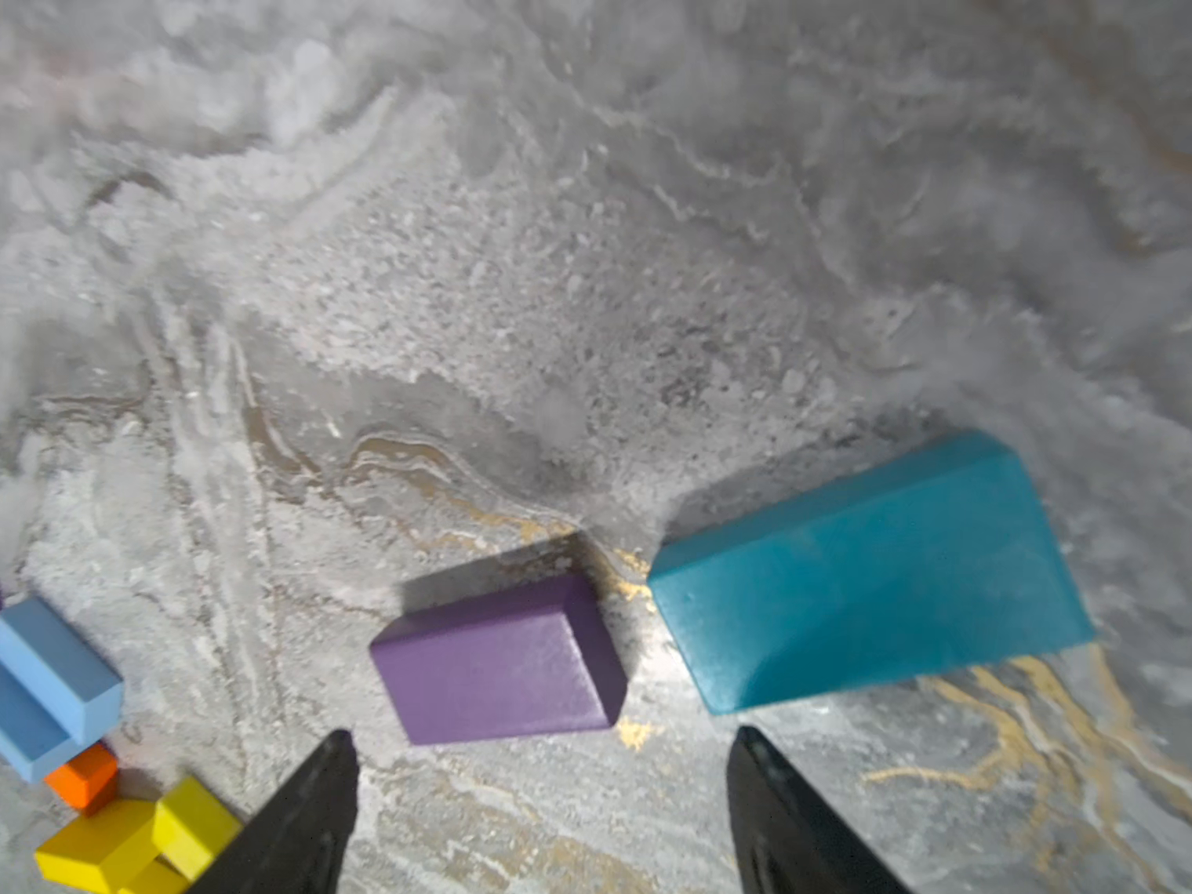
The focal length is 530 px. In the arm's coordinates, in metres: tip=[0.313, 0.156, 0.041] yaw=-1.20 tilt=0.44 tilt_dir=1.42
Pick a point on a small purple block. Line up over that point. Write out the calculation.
Small purple block: pixel (500, 664)
Spot straight below the gripper: (590, 687)
Error right in the picture ≈ -0.022 m
Error up in the picture ≈ 0.000 m
Picture right, in the arm's axes = (cos(yaw), sin(yaw)) = (cos(-1.20), sin(-1.20)) = (0.362, -0.932)
Picture up, in the arm's axes = (-sin(yaw), cos(yaw)) = (0.932, 0.362)
Move = error right × picture right + error up × picture up = -0.022 × (0.362, -0.932) + 0.000 × (0.932, 0.362) = (-0.008, 0.021) m
Goal = tip + move = (0.313, 0.156) + (-0.008, 0.021) = (0.305, 0.177) m
Distance to move = √((-0.008)² + 0.021²) = 0.022 m
Lined up before moving (within 0.02 m)? 0.022 ≥ 0.02, so no
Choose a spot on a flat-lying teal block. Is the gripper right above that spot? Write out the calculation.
Flat-lying teal block: pixel (892, 576)
Spot straight below the gripper: (590, 687)
Error right in the picture ≈ 0.051 m
Error up in the picture ≈ 0.035 m
Picture right, in the arm's axes = (cos(yaw), sin(yaw)) = (cos(-1.20), sin(-1.20)) = (0.362, -0.932)
Picture up, in the arm's axes = (-sin(yaw), cos(yaw)) = (0.932, 0.362)
Move = error right × picture right + error up × picture up = 0.051 × (0.362, -0.932) + 0.035 × (0.932, 0.362) = (0.051, -0.035) m
Goal = tip + move = (0.313, 0.156) + (0.051, -0.035) = (0.364, 0.121) m
Distance to move = √(0.051² + (-0.035)²) = 0.062 m
Lined up (within 0.02 m)? 0.062 ≥ 0.02, so no
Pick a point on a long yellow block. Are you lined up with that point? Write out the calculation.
Long yellow block: pixel (92, 857)
Spot straight below the gripper: (590, 687)
Error right in the picture ≈ -0.214 m
Error up in the picture ≈ -0.134 m
Picture right, in the arm's axes = (cos(yaw), sin(yaw)) = (cos(-1.20), sin(-1.20)) = (0.362, -0.932)
Picture up, in the arm's axes = (-sin(yaw), cos(yaw)) = (0.932, 0.362)
Move = error right × picture right + error up × picture up = -0.214 × (0.362, -0.932) + (-0.134) × (0.932, 0.362) = (-0.202, 0.151) m
Goal = tip + move = (0.313, 0.156) + (-0.202, 0.151) = (0.111, 0.307) m
Distance to move = √((-0.202)² + 0.151²) = 0.252 m
Lined up (within 0.02 m)? 0.252 ≥ 0.02, so no
